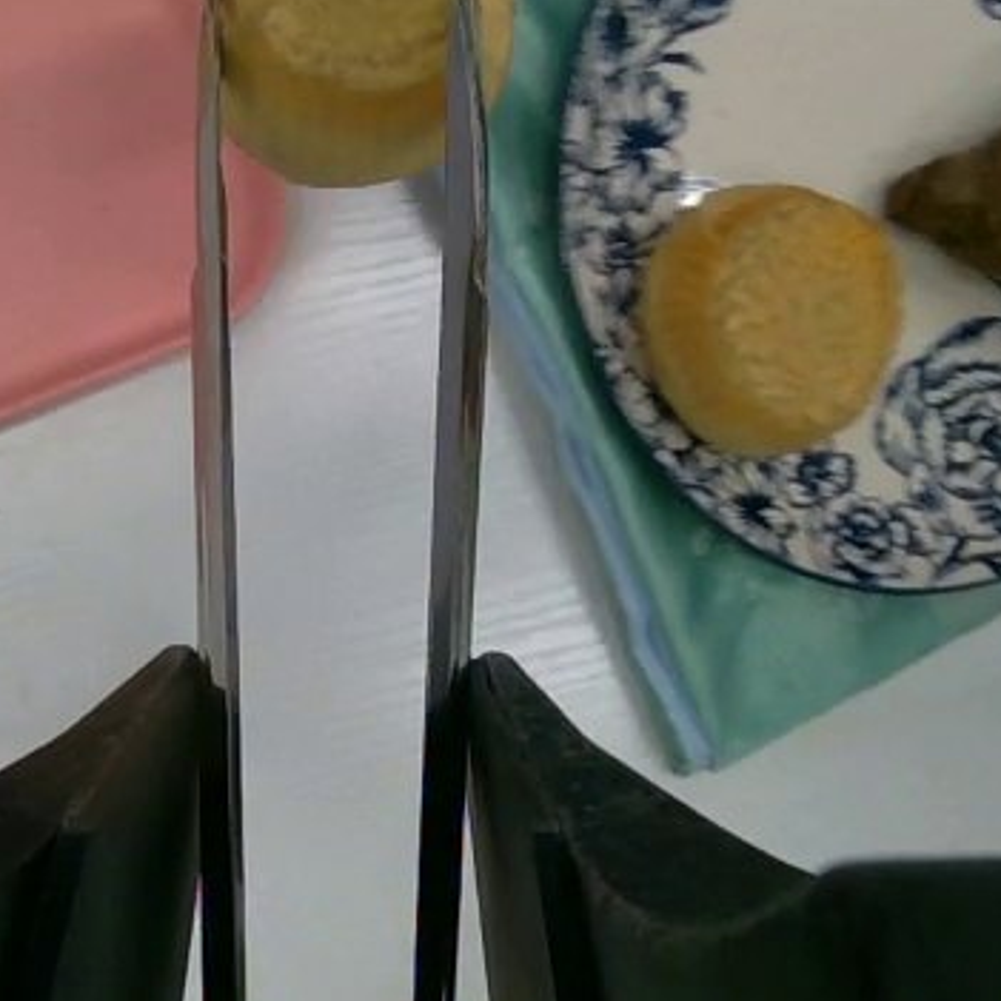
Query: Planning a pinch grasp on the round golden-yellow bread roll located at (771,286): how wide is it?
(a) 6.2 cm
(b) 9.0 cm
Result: a
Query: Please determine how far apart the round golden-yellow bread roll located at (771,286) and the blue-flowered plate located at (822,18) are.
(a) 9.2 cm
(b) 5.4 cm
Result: a
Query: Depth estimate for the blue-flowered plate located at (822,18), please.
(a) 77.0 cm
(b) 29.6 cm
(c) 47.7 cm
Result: b
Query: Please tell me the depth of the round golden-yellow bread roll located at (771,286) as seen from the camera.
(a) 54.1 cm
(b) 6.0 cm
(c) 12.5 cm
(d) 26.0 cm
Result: d
